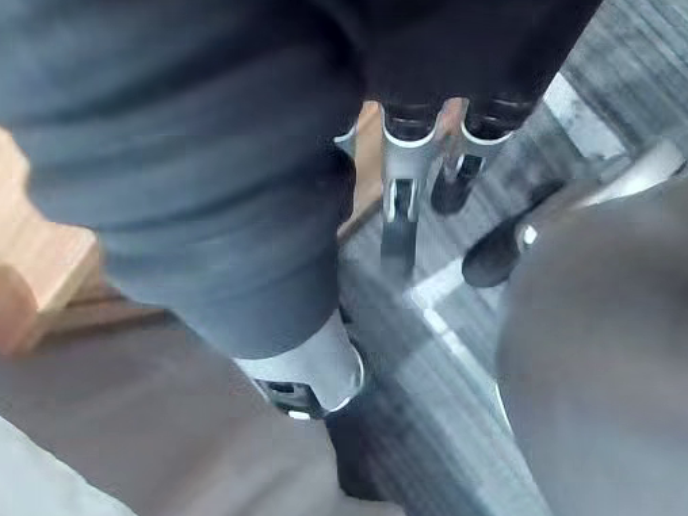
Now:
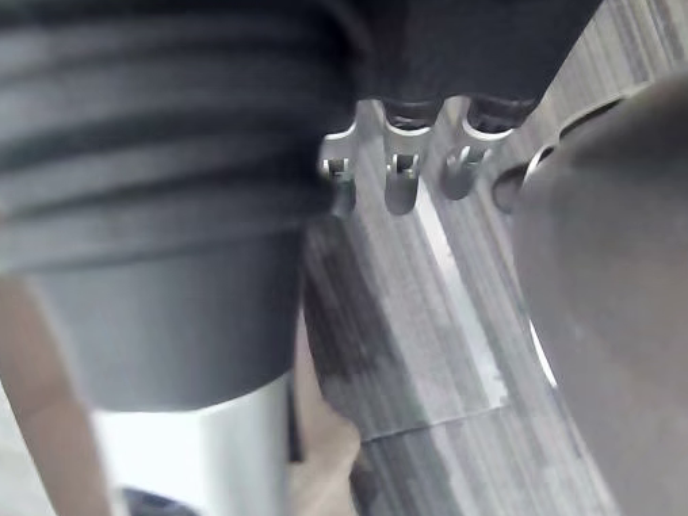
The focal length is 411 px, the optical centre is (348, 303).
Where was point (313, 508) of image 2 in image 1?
out of view
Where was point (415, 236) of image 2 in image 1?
[488, 414]
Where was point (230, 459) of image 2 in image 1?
moved
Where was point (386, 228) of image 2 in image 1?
[456, 411]
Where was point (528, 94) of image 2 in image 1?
on the gripper
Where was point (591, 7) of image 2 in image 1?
on the gripper
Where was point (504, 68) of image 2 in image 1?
on the gripper
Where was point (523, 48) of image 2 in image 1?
on the gripper
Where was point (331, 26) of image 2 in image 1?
on the gripper
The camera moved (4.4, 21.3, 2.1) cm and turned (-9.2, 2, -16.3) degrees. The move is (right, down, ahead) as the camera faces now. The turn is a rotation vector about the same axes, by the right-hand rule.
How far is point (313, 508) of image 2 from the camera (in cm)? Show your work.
Match in image 1: out of view, so can't triangulate
Depth ≈ 42.2 cm
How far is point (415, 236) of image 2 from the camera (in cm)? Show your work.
Match in image 1: (488, 414)
Lens distortion: small
With the camera's turn undone = (488, 414) rotated by (9.2, -2, 16.3) degrees = (442, 377)
Shift in y = 377 − 236 = 141 px
Pixels from centre = 377 − 303 = 74 px
Depth = (focal length × move down − pixels from centre × move ahead) / shift = (411 × 21.3 − 74 × 2.1) / 141 = (8754.3 − 155.4) / 141 = 8598.9 / 141 = 61.0 cm
